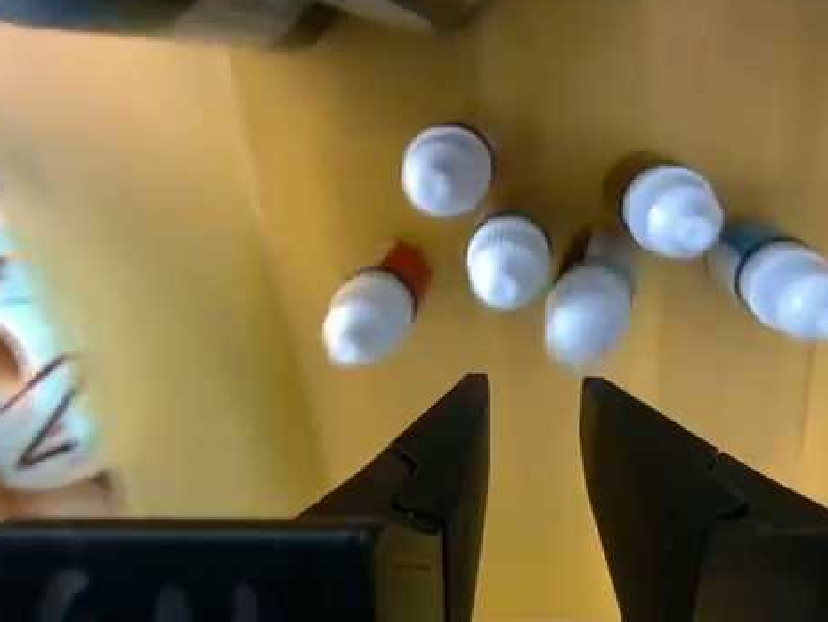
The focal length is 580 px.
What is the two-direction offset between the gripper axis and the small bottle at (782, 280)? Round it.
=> right by 5cm; up by 2cm
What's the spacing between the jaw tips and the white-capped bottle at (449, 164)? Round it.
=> about 5cm
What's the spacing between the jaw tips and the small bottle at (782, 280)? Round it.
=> about 5cm
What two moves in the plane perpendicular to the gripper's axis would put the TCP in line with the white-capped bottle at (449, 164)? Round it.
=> left by 2cm; up by 4cm
